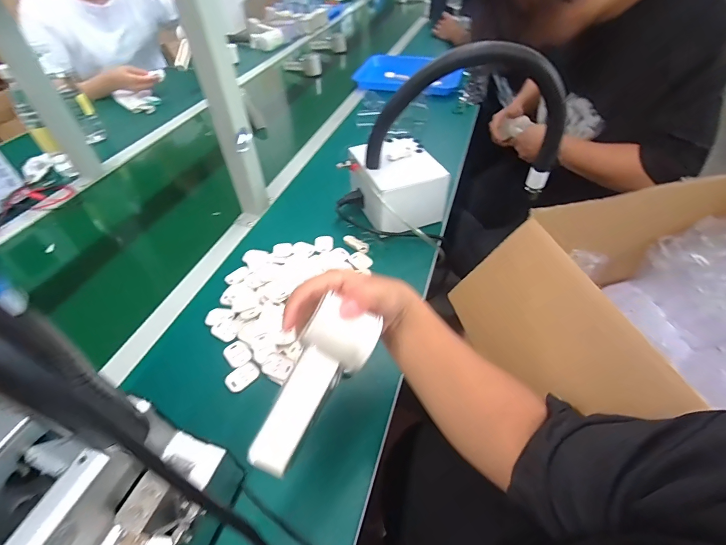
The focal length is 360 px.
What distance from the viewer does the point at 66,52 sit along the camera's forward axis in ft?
3.57

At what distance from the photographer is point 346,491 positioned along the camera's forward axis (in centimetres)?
39.2

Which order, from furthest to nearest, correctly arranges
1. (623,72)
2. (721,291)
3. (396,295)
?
1. (623,72)
2. (721,291)
3. (396,295)

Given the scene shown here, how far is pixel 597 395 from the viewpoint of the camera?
380 mm

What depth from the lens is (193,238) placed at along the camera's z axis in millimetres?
1082

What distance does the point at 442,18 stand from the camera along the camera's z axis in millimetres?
1466

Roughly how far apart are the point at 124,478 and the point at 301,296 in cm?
22.3

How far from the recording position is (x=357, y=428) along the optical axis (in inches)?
17.10

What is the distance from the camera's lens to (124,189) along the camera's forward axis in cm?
101.1

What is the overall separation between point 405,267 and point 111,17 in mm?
1268

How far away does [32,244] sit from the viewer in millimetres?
776

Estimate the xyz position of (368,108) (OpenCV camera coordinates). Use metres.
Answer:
(0.015, -0.452, 0.990)

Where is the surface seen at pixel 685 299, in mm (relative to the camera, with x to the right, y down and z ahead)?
(517, 44, 576)

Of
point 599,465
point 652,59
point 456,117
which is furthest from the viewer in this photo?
point 456,117

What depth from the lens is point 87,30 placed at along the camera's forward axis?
1100 mm

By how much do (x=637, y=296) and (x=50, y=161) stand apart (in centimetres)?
125.3

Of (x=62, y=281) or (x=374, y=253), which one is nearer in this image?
(x=374, y=253)

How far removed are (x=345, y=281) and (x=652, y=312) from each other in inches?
23.98

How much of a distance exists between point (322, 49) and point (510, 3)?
3.297 ft

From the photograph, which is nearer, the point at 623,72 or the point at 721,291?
the point at 721,291

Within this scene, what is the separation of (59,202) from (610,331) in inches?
38.89

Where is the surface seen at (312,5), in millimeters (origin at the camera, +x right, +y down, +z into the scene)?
(-233, -1221, 1642)
